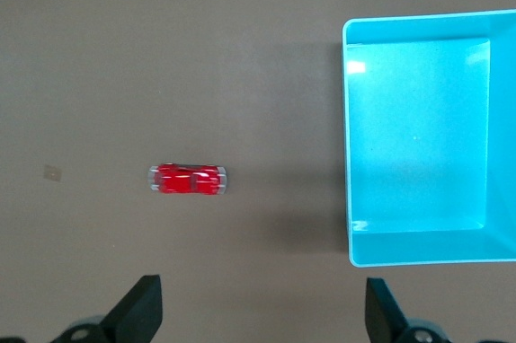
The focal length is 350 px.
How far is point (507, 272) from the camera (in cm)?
55.8
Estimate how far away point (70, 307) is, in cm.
59.7
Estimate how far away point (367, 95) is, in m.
0.53
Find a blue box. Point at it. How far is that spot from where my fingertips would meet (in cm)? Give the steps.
Where the fingertips would meet: pixel (266, 286), depth ≈ 16.4 cm
Blue box: pixel (442, 87), depth ≈ 52.4 cm
Forward = object depth − fingertip depth = 52.4 − 16.4 = 36.0 cm
Right of the fingertips ≈ 24.2 cm
Down from the fingertips ≈ -17.0 cm
Total distance = √(forward² + right² + down²) = √(36.0² + 24.2² + (-17.0)²) = 46.6 cm
